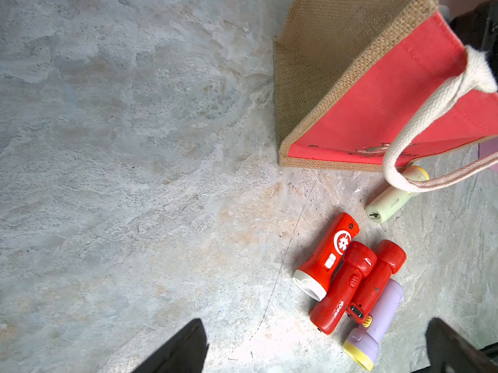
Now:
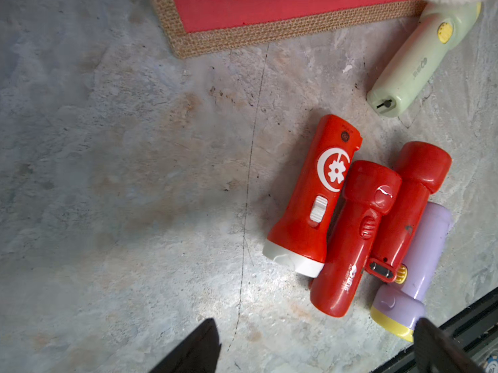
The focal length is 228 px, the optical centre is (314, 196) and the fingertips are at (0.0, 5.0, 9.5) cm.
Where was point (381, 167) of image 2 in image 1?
[367, 248]
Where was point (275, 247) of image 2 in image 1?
[303, 274]
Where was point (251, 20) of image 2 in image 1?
[317, 158]
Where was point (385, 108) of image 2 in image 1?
[374, 217]
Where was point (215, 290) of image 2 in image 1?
[256, 294]
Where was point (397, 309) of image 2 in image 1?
[363, 343]
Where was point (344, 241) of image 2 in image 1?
[338, 285]
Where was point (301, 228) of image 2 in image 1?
[319, 267]
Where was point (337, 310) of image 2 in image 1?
[326, 329]
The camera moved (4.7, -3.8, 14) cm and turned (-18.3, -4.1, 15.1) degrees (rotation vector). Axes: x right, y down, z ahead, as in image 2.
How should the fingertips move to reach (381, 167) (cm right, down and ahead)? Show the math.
Same point in image 1: (367, 248)
Lens distortion: small, but non-square pixels can throw off triangulation
Estimated depth: about 18.1 cm
Right of the camera = (x - centre x) * depth / focal length = (381 - 314) * 18.1 / 228 = 5.3 cm
Down from the camera = (y - centre y) * depth / focal length = (167 - 196) * 18.1 / 228 = -2.3 cm
Offset = (right, down, depth) - fingertips = (5.3, -2.3, 18.1) - (0.0, 5.0, 9.5) = (5.3, -7.3, 8.6) cm
Would the fingertips close on that exact spot? no
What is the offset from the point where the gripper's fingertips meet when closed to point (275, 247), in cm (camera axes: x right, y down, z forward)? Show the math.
Same point in image 1: (303, 274)
Lens distortion: small
Without the rotation = (303, 274) rotated by (18.3, 4.1, -15.1) degrees = (330, 197)
Parallax in x = 330 - 275 = 55 px
Pixels from centre = 330 - 314 = 16 px
Depth = (focal length * move right - pixels from centre * move ahead) / parallax = (228 * 4.7 - 16 * 14) / 55 = (1071.6 - 224) / 55 = 847.6 / 55 = 15.4 cm
Right of the camera: about -2.6 cm
Down from the camera: about 3.2 cm
Offset = (right, down, depth) - fingertips = (-2.6, 3.2, 15.4) - (0.0, 5.0, 9.5) = (-2.6, -1.8, 5.9) cm
Would the fingertips close on that exact spot? no
